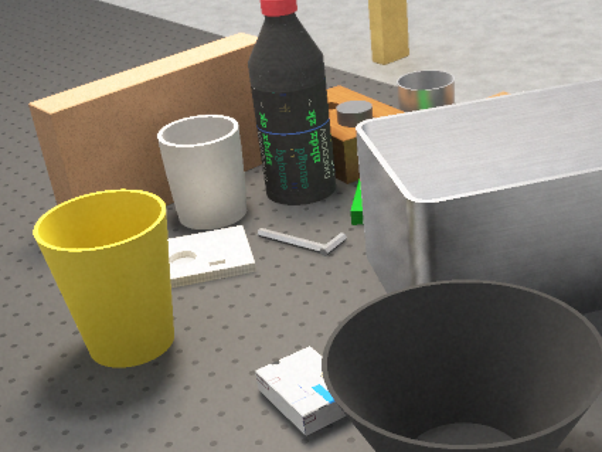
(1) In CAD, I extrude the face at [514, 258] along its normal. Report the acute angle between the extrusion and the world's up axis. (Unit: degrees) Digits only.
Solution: 90
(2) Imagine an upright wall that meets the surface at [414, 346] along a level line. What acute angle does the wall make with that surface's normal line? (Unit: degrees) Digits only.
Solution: 65
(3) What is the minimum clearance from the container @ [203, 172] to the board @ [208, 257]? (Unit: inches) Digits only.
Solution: 0.7
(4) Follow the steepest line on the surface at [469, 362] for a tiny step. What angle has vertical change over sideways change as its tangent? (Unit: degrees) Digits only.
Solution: 65
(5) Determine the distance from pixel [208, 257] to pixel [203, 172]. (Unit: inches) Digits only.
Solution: 3.0
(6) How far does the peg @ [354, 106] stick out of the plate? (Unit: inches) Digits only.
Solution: 0.5
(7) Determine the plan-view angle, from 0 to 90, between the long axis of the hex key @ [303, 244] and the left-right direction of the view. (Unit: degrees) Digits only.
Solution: 37
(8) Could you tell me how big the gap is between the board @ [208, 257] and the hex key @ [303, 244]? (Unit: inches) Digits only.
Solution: 0.4
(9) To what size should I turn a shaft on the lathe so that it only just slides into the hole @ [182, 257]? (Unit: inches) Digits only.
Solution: 0.9
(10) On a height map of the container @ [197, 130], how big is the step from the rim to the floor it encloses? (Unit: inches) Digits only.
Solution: 2.9
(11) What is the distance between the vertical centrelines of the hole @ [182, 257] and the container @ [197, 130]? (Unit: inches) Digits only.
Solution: 3.7
